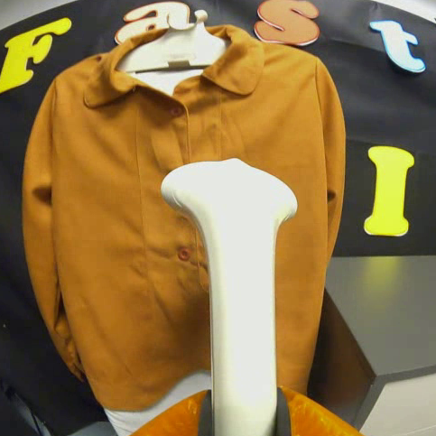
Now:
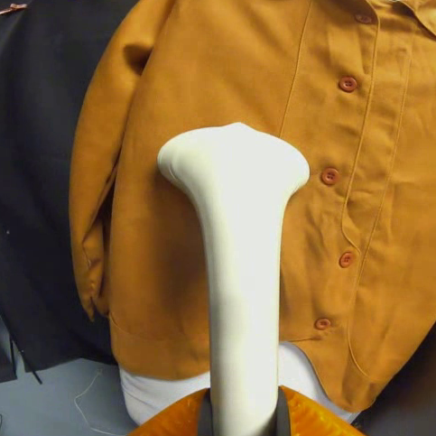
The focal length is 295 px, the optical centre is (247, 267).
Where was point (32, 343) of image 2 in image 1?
[51, 414]
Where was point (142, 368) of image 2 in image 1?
[117, 405]
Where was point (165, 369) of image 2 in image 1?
[131, 403]
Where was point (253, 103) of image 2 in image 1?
[121, 216]
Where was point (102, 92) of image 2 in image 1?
[31, 227]
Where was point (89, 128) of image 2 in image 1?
[33, 253]
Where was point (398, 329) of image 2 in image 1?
[285, 346]
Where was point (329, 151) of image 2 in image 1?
[178, 236]
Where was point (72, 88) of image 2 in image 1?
[20, 196]
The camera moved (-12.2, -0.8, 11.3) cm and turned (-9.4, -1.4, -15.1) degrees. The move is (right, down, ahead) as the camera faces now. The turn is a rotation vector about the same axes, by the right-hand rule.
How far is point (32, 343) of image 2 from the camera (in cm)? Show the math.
Same point in image 1: (51, 414)
Lens distortion: too large to triangulate
Estimated depth ≈ 100.3 cm
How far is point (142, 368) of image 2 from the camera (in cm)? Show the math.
Same point in image 1: (117, 405)
Lens distortion: too large to triangulate
Estimated depth ≈ 30.4 cm
